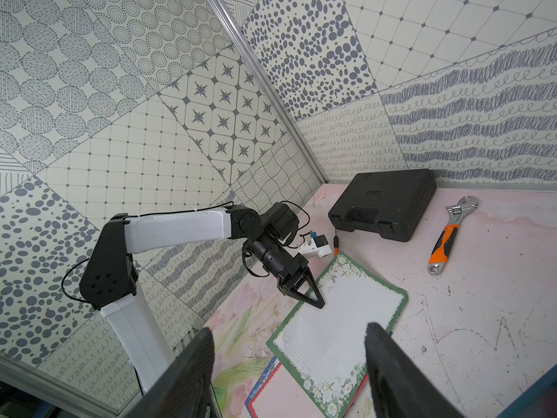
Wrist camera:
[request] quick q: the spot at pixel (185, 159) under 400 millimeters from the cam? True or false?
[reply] false
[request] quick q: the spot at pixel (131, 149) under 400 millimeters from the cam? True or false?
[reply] false
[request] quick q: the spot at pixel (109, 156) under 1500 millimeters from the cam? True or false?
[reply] true
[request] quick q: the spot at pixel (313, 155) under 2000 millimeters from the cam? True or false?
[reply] true
